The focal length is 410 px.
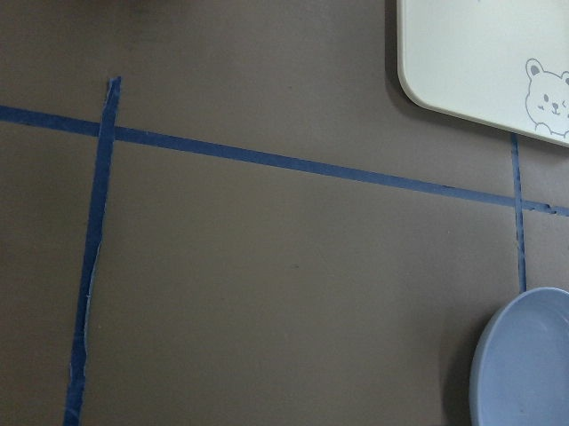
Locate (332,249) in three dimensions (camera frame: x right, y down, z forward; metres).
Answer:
(0.038, 0.028, 0.336)

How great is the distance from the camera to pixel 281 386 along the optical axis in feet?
0.991

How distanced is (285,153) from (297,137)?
0.059 feet

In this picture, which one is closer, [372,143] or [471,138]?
[372,143]

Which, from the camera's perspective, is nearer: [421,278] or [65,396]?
[65,396]

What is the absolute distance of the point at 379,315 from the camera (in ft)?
1.131

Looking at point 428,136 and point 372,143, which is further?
point 428,136

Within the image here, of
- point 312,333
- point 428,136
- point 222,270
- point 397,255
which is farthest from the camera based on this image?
point 428,136

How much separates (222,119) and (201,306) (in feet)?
0.457

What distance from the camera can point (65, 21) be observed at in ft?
0.911

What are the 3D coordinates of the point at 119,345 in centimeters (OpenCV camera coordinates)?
(-10.5, 8.3, 26.3)

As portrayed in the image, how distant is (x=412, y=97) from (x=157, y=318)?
290 mm

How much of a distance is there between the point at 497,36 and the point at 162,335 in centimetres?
45.0

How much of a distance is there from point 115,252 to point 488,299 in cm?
33.6

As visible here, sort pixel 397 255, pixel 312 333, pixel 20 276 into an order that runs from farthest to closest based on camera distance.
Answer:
pixel 397 255, pixel 312 333, pixel 20 276

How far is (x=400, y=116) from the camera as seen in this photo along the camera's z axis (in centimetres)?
38.4

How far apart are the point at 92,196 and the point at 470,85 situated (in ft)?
1.204

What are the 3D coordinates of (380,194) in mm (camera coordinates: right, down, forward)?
(84, -18, 363)

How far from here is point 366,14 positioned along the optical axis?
0.384m

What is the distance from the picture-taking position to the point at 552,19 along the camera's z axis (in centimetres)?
49.5

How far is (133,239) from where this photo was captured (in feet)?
0.905

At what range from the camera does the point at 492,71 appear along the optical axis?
0.435 metres

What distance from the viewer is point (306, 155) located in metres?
0.338
